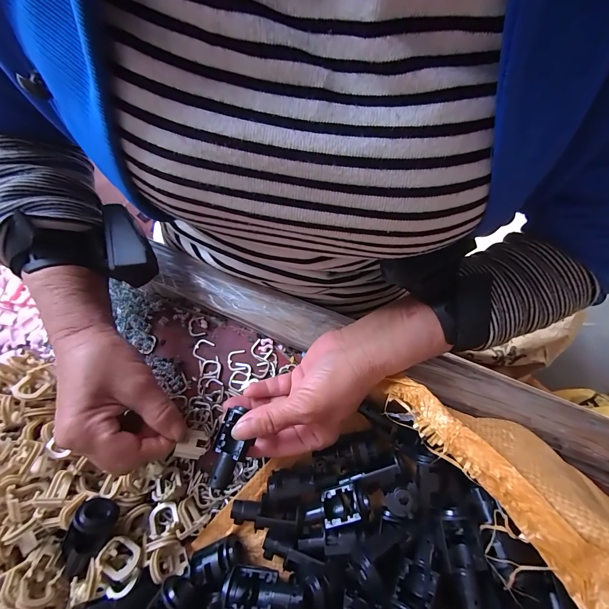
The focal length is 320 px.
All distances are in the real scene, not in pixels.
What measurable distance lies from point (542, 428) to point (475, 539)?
10.7cm

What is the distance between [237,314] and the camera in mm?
302

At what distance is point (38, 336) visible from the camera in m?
0.314

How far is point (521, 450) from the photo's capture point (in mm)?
200

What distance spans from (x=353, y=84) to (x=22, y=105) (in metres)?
0.242

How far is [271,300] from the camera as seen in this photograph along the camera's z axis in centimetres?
30.3

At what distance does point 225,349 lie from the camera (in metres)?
0.306

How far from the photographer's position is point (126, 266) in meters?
0.256

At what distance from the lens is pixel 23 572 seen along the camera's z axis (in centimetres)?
22.7

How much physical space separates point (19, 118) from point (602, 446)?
49.6 centimetres

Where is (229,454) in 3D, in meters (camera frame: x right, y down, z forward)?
(-0.052, 0.106, 0.221)

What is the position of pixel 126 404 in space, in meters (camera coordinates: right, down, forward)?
(-0.119, 0.068, 0.218)

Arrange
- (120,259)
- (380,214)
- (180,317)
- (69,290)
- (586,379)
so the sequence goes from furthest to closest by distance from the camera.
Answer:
(586,379) → (180,317) → (120,259) → (69,290) → (380,214)

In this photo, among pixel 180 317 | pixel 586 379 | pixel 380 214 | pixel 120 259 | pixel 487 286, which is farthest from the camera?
pixel 586 379

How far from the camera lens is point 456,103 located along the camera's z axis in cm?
12.9

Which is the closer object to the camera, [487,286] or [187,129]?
[187,129]

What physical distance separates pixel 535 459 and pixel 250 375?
0.224 meters

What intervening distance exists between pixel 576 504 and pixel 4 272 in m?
0.515

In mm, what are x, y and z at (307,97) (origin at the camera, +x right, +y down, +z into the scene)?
(2, -87, 136)

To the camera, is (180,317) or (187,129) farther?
(180,317)

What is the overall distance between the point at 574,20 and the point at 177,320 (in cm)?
32.5

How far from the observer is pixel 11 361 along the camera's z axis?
0.297m

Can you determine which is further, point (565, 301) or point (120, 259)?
point (120, 259)
